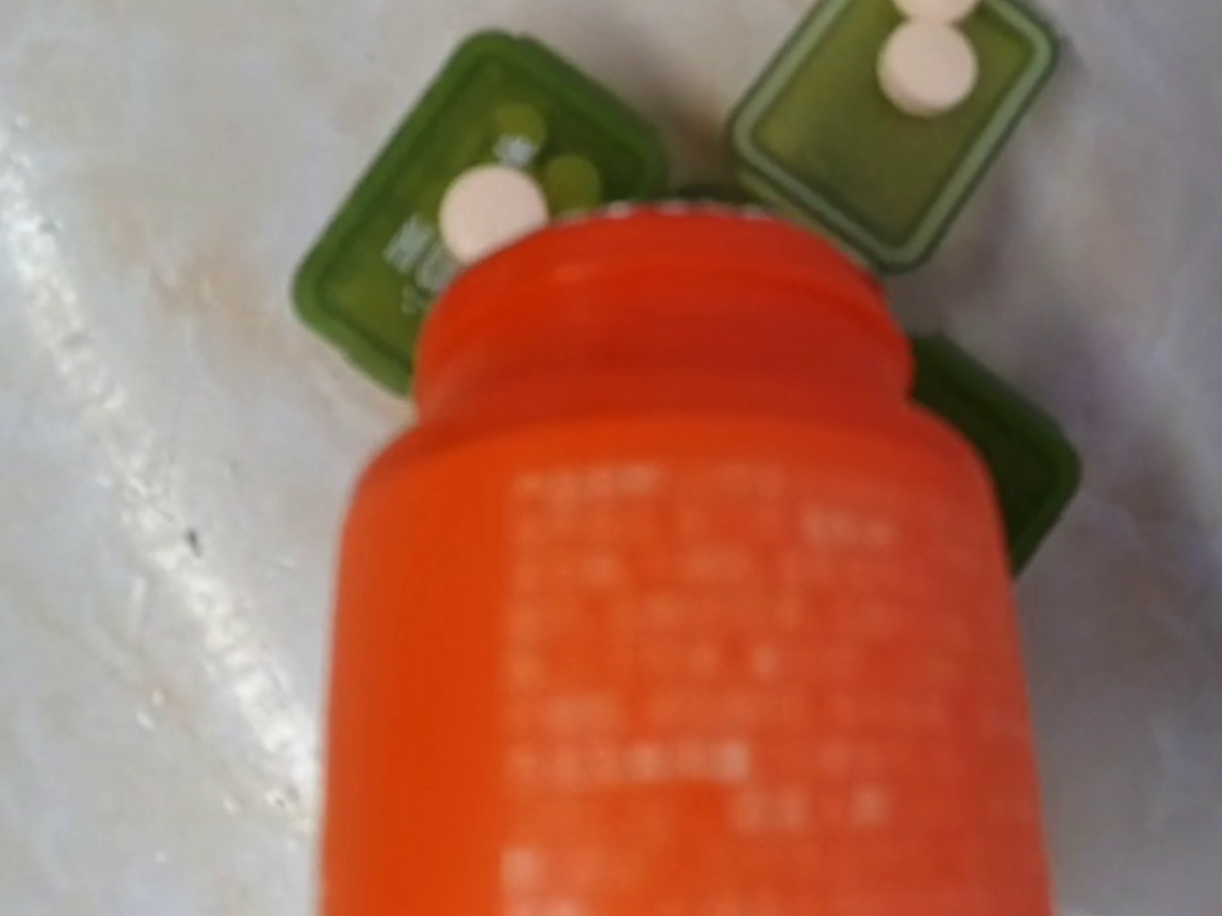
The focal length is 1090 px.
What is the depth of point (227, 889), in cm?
14.4
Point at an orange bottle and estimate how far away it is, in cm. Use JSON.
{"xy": [677, 643], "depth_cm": 5.7}
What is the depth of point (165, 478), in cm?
14.2
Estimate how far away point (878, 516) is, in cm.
6.4
